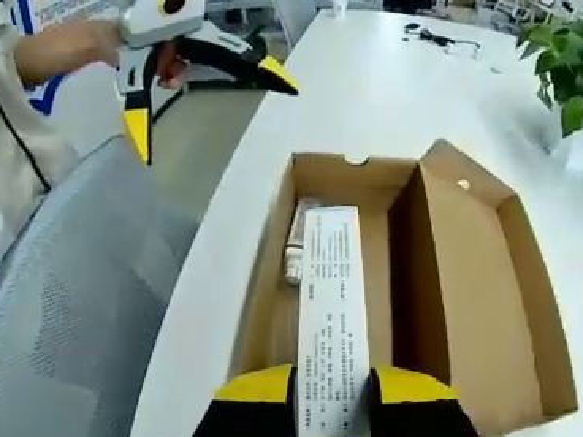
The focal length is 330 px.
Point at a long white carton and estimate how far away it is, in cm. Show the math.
Position in the image: (331, 323)
Edges: (298, 329), (366, 329)
Apparent size = 366 - 298 = 68 px
Real size ≈ 2.7 cm
Depth = focal length × real size / apparent size = 330 × 2.7 / 68 = 13.1 cm
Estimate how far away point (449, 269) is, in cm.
28.8
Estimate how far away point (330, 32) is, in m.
1.064
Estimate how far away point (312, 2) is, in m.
1.399
